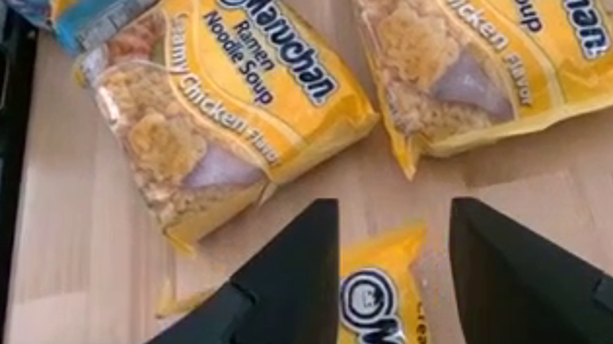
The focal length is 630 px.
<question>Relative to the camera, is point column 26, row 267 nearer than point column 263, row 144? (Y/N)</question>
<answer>N</answer>
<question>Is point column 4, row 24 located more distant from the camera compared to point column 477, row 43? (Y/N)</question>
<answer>Y</answer>
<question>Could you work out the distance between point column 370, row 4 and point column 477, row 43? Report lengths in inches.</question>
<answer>About 2.1 in</answer>
